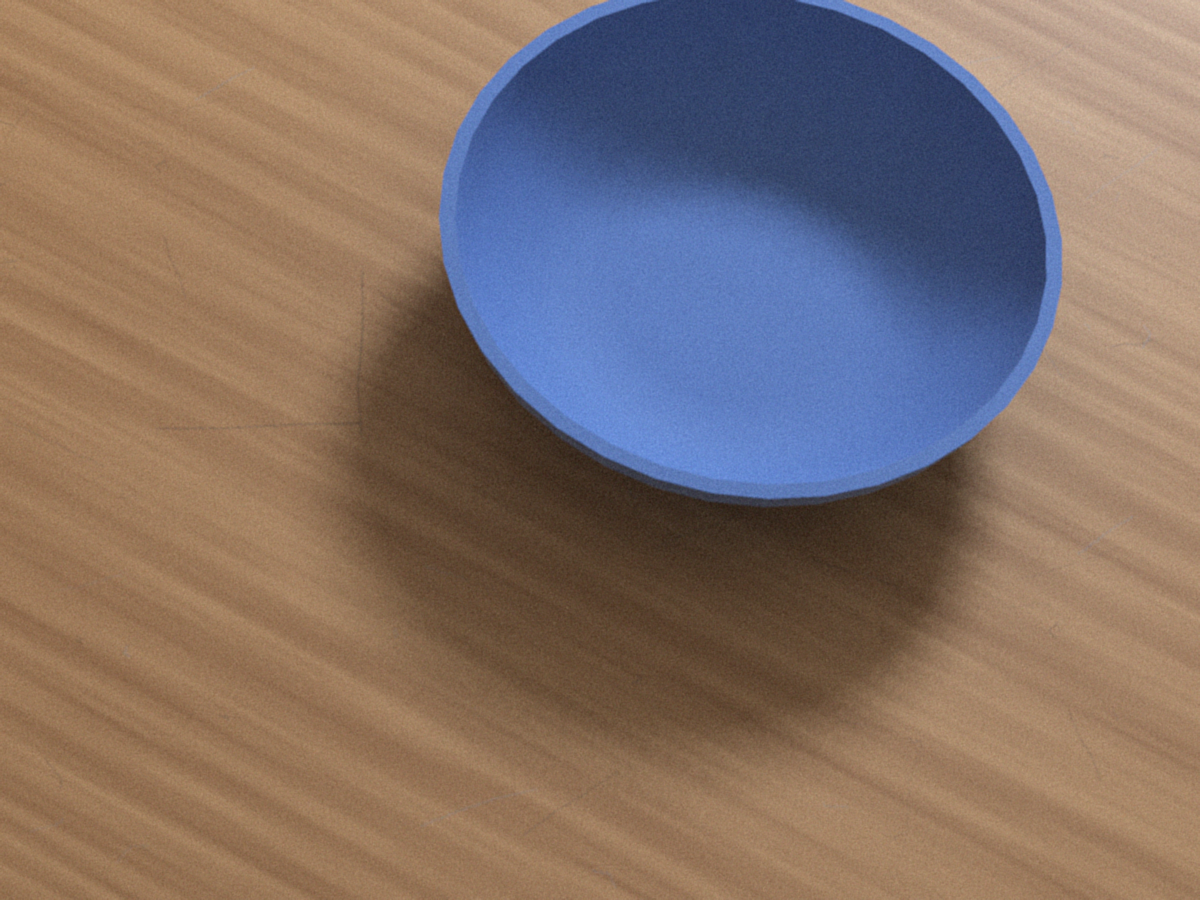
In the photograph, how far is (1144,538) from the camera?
0.672m

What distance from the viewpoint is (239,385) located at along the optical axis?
0.671 meters

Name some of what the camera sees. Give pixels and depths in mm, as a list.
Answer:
- bowl [750,245]: 694 mm

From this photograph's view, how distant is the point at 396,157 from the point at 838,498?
122mm

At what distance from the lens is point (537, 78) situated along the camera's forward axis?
2.247 feet

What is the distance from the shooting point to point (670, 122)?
0.702 meters

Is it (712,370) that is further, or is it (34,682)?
(712,370)

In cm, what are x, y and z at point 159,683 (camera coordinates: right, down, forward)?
(-7.9, 4.2, 63.7)

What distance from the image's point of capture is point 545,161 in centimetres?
69.0

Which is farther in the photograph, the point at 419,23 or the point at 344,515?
the point at 419,23

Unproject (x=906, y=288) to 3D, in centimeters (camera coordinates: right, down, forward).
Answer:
(5.9, -3.1, 69.1)

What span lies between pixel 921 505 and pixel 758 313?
0.049 m

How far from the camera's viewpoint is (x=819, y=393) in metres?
0.677

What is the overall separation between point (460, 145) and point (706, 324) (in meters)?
0.059

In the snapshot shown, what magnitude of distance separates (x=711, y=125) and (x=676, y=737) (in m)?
0.131

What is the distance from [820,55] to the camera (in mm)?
700

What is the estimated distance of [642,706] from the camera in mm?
643
